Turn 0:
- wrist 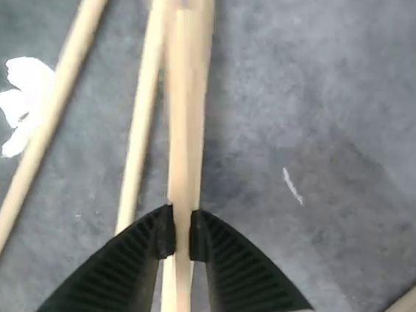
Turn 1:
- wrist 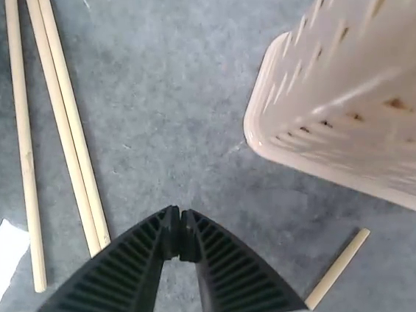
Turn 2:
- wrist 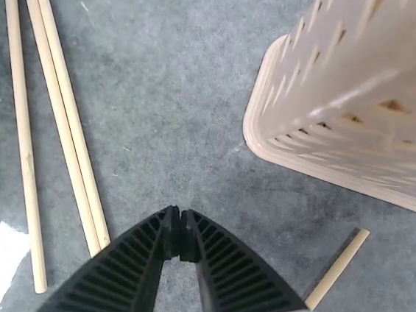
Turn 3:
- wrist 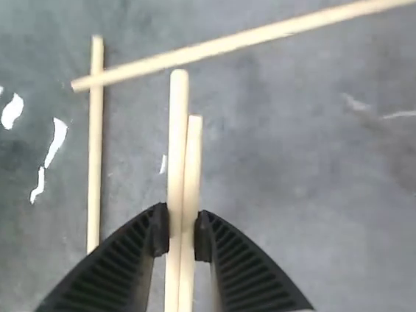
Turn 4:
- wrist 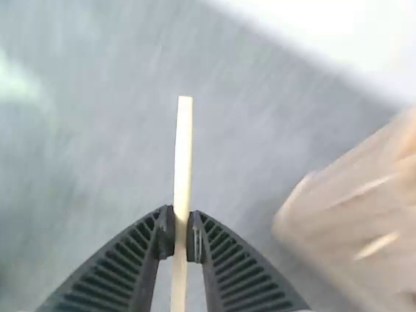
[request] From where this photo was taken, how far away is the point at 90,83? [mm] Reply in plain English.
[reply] Close to 372mm.
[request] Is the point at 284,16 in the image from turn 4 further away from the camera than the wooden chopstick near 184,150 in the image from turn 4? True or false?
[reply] True
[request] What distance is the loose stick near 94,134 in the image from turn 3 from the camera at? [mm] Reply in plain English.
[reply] 171mm from the camera.
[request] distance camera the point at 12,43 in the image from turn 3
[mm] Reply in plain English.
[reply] The point at 12,43 in the image from turn 3 sits about 169mm away.
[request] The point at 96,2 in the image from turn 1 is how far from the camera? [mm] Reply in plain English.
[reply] Approximately 180mm.
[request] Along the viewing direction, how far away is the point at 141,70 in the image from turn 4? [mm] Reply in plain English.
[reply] Somewhere near 387mm.
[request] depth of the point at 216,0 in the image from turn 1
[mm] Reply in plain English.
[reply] 187mm.
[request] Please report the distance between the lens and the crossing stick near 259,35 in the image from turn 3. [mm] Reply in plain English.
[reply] The depth is 168mm.
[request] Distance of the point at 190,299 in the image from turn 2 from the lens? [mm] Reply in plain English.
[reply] Its depth is about 177mm.
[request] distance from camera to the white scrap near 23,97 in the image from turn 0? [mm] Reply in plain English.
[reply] About 120mm.
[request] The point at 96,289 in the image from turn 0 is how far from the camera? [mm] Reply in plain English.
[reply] That's 86mm.
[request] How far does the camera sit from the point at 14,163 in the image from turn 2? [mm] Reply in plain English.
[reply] Its depth is about 171mm.
